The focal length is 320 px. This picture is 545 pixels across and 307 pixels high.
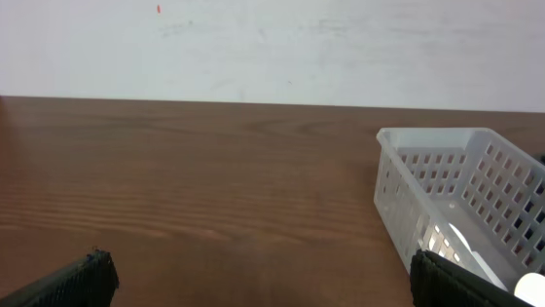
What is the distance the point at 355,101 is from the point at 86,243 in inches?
19.47

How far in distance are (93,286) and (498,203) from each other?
372mm

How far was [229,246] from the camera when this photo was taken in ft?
1.02

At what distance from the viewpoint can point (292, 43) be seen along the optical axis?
1.810 feet

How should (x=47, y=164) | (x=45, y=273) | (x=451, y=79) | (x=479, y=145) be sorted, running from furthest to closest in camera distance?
1. (x=451, y=79)
2. (x=47, y=164)
3. (x=479, y=145)
4. (x=45, y=273)

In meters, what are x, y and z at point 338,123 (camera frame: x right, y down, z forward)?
(0.113, -0.052, 0.553)

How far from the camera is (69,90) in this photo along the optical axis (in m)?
0.60

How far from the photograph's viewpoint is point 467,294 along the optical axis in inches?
2.84

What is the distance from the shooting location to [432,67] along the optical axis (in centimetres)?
57.0

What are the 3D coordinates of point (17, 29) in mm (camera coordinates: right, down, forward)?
(-460, -222, 544)

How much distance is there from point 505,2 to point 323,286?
53.9 cm

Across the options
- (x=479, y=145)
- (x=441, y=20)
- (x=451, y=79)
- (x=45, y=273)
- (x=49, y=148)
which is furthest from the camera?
(x=451, y=79)

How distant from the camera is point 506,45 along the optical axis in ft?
1.81

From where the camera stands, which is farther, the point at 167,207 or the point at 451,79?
the point at 451,79

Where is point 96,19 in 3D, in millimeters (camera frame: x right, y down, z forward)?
(-307, -232, 535)

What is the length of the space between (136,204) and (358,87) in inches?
17.05

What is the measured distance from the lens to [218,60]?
1.870 feet

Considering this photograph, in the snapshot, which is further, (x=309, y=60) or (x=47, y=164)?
(x=309, y=60)

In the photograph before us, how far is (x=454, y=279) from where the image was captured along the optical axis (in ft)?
0.25

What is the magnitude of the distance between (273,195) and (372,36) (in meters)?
0.34

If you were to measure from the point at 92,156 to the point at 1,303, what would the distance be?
42.9 centimetres

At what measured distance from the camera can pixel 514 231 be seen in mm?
303
